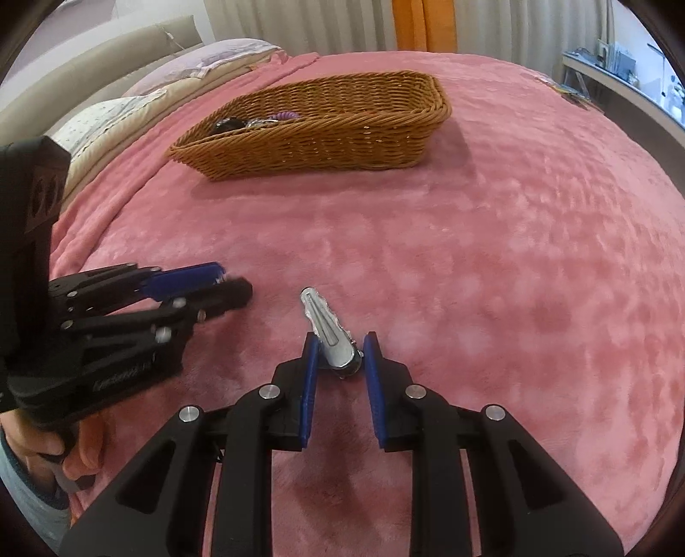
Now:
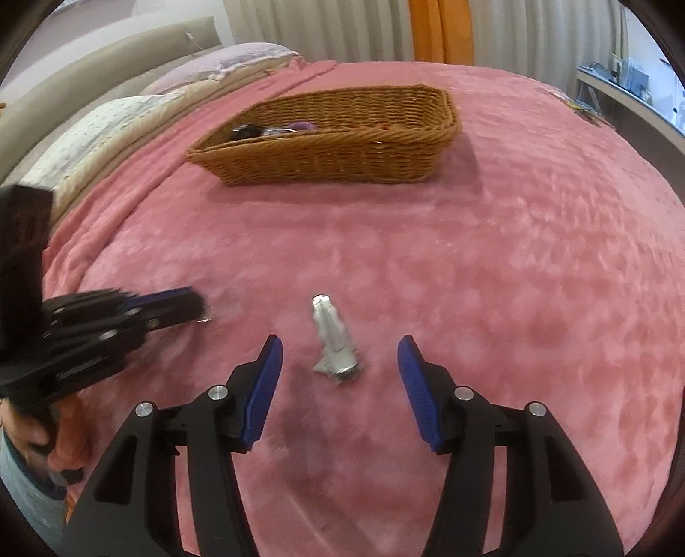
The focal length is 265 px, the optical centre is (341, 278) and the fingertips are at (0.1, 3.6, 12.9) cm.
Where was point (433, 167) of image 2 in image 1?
[423, 152]
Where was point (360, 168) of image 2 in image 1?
[348, 155]
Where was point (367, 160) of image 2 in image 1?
[354, 146]
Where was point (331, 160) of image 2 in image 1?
[317, 149]
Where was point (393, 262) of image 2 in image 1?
[386, 250]
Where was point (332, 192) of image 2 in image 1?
[320, 182]
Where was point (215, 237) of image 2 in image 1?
[200, 235]
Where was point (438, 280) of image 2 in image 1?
[435, 267]
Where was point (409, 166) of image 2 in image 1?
[399, 151]
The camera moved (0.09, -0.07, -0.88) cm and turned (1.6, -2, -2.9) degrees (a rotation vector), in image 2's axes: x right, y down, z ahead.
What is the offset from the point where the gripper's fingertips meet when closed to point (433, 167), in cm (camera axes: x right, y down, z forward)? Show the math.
Match in image 1: (423, 152)
Lens distortion: too large to triangulate
Depth ≈ 20.8 cm
Right of the camera ≈ 8.0 cm
Down from the camera ≈ -9.7 cm
Offset = (right, down, depth) - fingertips = (8.0, -9.7, 20.8) - (0.1, 3.6, 12.9) = (7.9, -13.3, 7.9) cm
Would the fingertips close on that exact spot? no
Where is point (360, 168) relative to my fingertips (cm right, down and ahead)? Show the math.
Match in image 1: (348, 155)
Lens distortion: small
With the camera's turn undone = (348, 155) rotated by (-1.6, 2, 2.9) degrees = (363, 164)
Disparity in y = 164 - 168 = -4 px, too small to triangulate
Depth ≈ 21.8 cm
Right of the camera ≈ 1.7 cm
Down from the camera ≈ -9.6 cm
Offset = (right, down, depth) - fingertips = (1.7, -9.6, 21.8) - (0.1, 3.6, 12.9) = (1.6, -13.2, 8.9) cm
Would the fingertips close on that exact spot? no
